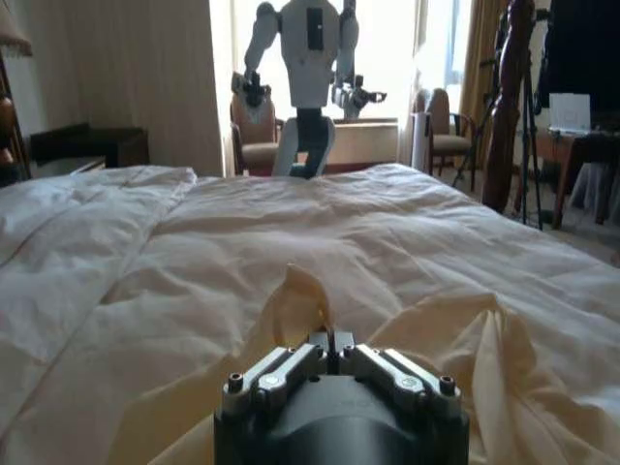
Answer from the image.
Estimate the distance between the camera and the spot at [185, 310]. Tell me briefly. 1.7 ft.
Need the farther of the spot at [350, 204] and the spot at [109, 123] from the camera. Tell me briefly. The spot at [109, 123] is the farther one.
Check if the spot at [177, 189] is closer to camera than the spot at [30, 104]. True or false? true
